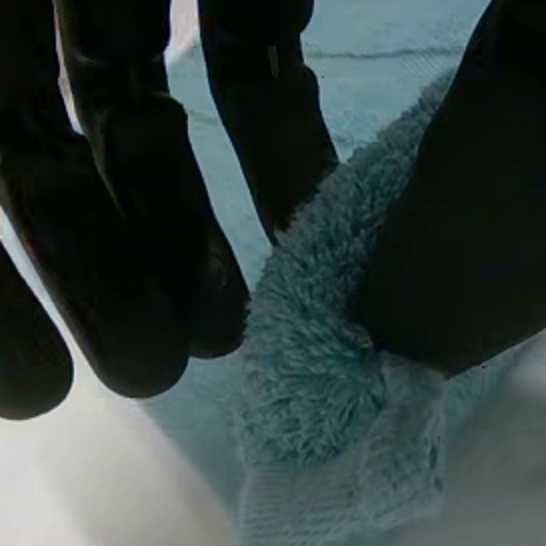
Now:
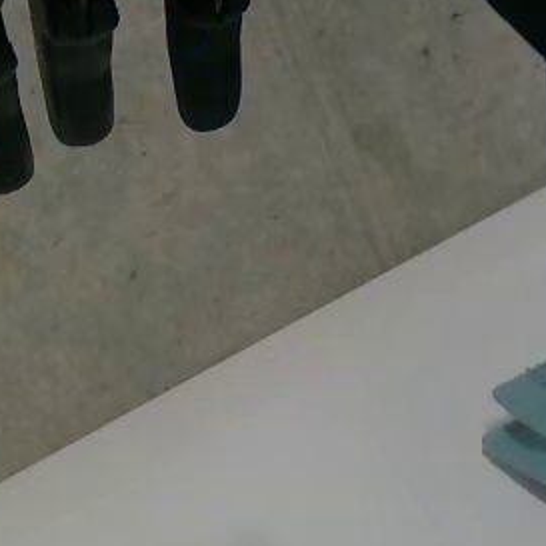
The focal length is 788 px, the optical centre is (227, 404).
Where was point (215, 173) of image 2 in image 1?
out of view
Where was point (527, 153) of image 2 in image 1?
out of view
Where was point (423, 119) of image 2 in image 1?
out of view
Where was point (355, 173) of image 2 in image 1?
out of view
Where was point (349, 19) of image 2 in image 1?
out of view
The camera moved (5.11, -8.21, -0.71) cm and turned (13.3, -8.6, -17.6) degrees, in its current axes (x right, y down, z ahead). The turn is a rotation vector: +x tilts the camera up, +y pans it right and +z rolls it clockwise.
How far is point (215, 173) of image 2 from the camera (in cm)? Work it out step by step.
In image 1: out of view, so can't triangulate
Depth by eye ≈ 64.7 cm
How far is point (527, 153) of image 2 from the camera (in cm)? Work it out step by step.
In image 1: out of view, so can't triangulate
Depth by eye ≈ 70.3 cm
